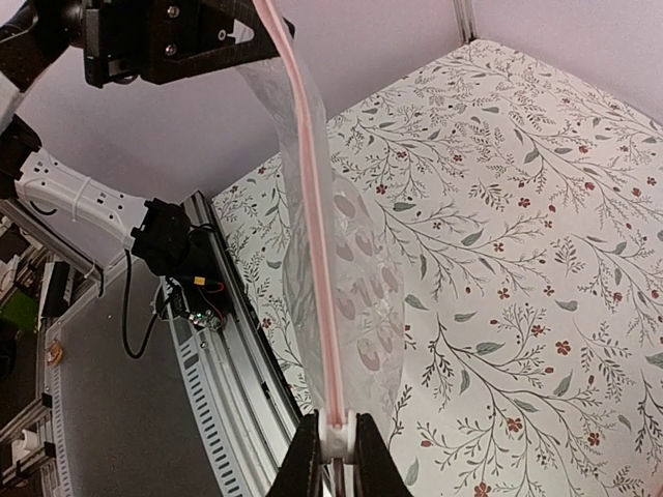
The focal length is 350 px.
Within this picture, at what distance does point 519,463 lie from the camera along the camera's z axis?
10.39 inches

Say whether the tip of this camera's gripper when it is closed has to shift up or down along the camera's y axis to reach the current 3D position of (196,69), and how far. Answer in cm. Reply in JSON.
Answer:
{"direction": "up", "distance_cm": 14.2}

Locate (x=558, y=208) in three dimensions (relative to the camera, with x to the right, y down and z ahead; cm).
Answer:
(29.4, -4.9, 39.4)

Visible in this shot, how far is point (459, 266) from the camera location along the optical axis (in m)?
0.405

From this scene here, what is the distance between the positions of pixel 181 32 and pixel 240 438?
0.413 m

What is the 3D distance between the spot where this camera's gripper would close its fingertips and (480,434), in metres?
0.282

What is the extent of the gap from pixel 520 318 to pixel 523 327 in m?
0.011

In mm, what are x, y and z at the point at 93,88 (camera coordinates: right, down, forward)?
(-413, -273, 472)

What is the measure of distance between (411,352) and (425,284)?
3.36 inches

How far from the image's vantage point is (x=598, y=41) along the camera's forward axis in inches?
16.81

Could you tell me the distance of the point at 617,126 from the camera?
0.420 metres

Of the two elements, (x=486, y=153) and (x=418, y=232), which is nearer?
(x=418, y=232)

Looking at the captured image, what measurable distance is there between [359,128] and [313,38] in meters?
0.204

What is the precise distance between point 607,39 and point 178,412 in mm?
905

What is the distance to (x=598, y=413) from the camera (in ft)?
0.839

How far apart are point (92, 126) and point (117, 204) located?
239 mm

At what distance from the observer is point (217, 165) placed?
679 millimetres

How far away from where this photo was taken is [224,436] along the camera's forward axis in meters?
0.382

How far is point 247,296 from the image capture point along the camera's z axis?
1.627 ft

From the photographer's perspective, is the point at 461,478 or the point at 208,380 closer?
the point at 461,478

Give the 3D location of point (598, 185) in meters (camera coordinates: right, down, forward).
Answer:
(0.364, -0.083, 0.385)

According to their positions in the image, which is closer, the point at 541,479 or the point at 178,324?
the point at 541,479

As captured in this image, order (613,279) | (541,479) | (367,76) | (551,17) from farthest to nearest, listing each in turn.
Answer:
1. (367,76)
2. (551,17)
3. (613,279)
4. (541,479)

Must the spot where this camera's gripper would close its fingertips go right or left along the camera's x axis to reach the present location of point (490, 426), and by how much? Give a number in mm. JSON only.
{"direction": "right", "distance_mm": 155}

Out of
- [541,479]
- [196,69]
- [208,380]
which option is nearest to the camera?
[196,69]

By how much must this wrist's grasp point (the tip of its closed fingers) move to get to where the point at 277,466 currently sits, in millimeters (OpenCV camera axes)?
(-64, 197, 250)

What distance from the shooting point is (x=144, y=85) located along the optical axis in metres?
0.515
